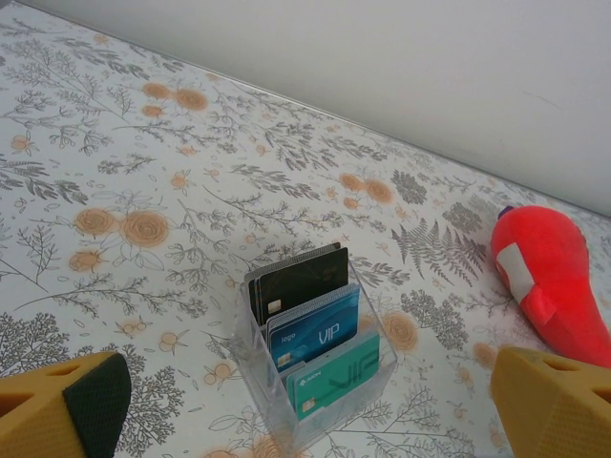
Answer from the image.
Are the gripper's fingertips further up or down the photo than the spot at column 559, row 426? Up
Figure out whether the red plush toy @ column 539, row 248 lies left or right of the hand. Right
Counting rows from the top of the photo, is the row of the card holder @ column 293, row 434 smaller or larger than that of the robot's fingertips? Larger
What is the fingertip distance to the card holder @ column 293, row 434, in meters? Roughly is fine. ~0.19 meters
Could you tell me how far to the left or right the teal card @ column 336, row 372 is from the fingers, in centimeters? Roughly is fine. Right: 2 centimeters
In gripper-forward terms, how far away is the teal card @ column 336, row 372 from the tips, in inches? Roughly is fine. ~5 inches
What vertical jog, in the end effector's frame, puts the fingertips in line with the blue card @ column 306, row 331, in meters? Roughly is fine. Down: 0.11 meters
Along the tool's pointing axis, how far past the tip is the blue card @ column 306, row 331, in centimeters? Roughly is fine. ~15 centimeters
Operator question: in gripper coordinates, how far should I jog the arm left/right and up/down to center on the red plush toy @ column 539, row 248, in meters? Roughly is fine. Right: 0.26 meters, down: 0.13 meters
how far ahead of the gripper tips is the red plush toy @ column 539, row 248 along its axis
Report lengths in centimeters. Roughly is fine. ~30 centimeters
